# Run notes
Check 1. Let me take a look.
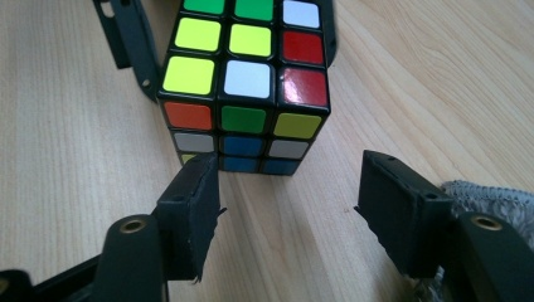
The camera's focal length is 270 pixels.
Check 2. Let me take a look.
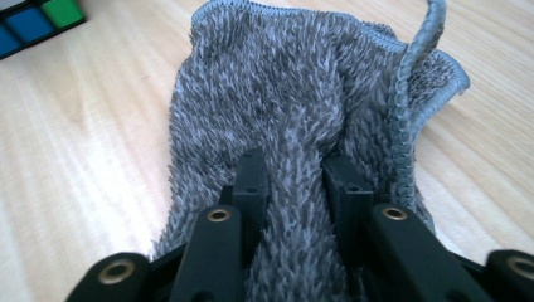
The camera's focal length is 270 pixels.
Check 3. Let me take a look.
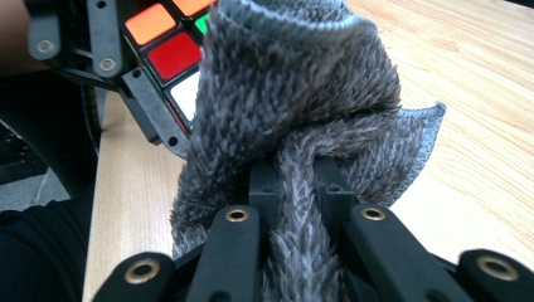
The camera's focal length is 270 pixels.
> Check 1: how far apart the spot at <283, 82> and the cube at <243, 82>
approximately 1.1 cm
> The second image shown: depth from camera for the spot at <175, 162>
approximately 10.1 cm
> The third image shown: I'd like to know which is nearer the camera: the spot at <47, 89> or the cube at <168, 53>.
the cube at <168, 53>
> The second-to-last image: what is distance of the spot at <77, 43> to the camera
approximately 15.9 cm
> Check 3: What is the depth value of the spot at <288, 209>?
approximately 7.6 cm
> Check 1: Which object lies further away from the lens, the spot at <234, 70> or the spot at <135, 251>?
the spot at <234, 70>
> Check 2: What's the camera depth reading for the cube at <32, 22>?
approximately 14.8 cm
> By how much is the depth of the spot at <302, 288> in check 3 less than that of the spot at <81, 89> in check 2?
7.7 cm
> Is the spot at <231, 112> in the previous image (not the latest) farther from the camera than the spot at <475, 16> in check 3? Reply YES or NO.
NO
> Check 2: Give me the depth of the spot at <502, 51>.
approximately 15.3 cm
